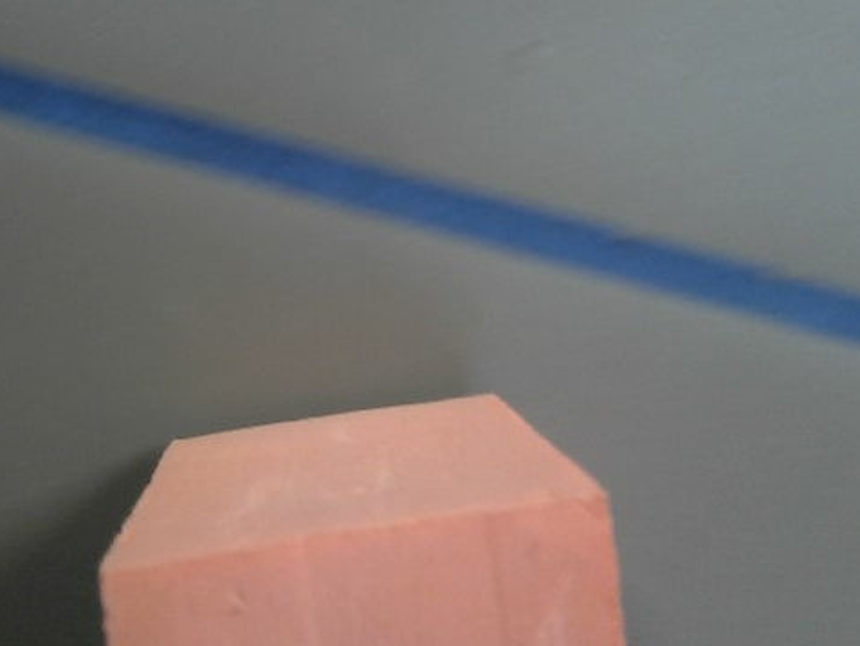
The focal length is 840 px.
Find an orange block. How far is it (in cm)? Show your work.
Location: (426, 524)
Edge pixels: (127, 522), (610, 522)
Apparent span = 610 − 127 = 483 px
Actual span ≈ 6.4 cm
Distance from the camera = focal length × actual span ÷ apparent span = 840 × 6.4 ÷ 483 = 11.1 cm
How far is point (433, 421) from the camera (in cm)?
14.8
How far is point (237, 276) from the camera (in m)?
0.163
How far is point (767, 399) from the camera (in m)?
0.165
